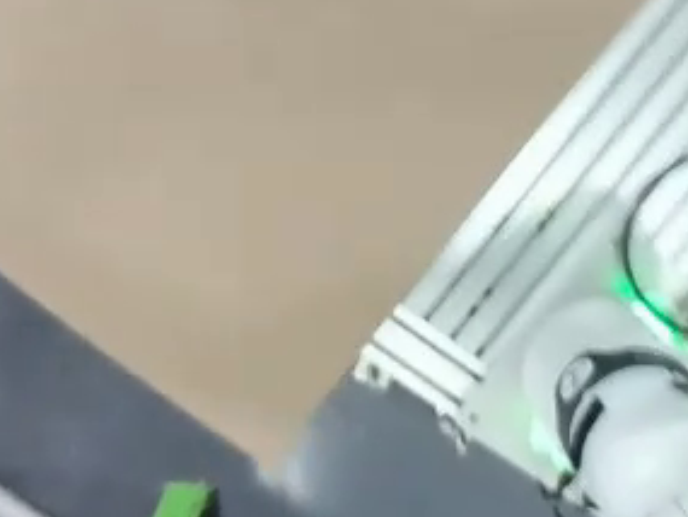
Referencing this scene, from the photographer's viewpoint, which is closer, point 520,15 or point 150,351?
point 520,15

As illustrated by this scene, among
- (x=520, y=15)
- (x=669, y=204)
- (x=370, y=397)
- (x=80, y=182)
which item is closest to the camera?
(x=520, y=15)

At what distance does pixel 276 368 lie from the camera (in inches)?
25.97

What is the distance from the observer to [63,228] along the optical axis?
2.112ft

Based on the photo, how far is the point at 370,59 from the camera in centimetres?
60.3

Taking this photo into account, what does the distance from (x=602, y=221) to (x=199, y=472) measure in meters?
1.156

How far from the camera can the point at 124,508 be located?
1.712 metres

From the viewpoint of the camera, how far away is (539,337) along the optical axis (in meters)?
0.770

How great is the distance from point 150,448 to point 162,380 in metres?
1.077

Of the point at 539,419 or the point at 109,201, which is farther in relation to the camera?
the point at 539,419

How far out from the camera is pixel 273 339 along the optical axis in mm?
654

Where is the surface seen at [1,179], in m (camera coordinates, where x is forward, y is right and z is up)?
(0.637, -0.264, 0.059)

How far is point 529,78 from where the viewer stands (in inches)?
23.61

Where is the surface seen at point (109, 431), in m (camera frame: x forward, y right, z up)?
(1.672, -0.466, -0.336)

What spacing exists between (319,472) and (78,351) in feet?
1.711

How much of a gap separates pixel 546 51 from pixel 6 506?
4.968 feet

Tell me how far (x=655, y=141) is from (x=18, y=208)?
1.769ft

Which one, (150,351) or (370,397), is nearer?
(150,351)

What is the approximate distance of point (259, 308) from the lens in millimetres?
649

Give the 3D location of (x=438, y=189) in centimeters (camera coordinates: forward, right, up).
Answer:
(62.1, 6.6, 4.9)

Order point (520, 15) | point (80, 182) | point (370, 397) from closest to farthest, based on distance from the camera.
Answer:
point (520, 15) < point (80, 182) < point (370, 397)

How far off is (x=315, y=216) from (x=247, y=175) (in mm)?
57

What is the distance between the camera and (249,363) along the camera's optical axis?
65.9 centimetres
